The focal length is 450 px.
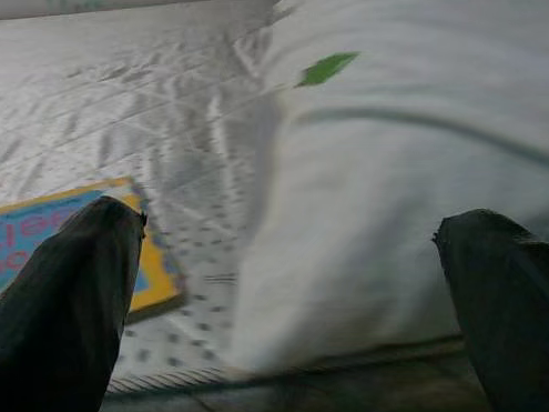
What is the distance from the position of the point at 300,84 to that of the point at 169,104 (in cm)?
37.6

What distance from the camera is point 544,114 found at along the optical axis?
234 millimetres

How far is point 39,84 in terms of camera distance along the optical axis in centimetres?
76.9

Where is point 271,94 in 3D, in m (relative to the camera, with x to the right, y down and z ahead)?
(-0.003, -0.091, 0.368)

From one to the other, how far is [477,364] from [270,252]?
188mm

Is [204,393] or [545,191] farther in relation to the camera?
[204,393]

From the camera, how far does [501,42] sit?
0.27 m

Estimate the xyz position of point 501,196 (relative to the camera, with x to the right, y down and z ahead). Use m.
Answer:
(0.116, -0.005, 0.234)

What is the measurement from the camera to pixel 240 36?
3.190ft

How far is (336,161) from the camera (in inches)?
10.47

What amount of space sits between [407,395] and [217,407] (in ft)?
0.37

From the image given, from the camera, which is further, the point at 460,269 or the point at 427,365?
the point at 427,365

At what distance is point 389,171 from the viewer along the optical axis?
9.72 inches

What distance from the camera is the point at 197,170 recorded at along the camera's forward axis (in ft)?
1.61

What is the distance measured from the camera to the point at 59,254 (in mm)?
70

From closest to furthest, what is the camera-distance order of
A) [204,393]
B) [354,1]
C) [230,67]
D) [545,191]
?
[545,191]
[204,393]
[354,1]
[230,67]

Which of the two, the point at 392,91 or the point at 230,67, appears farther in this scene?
the point at 230,67

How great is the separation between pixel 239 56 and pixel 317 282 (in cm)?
69.7

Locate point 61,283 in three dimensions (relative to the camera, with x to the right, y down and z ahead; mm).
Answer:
(-31, 11, 65)

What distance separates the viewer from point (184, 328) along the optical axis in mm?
303

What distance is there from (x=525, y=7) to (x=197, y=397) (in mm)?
312

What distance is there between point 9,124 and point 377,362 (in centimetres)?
60.3

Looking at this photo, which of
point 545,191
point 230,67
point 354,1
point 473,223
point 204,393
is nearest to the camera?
point 473,223
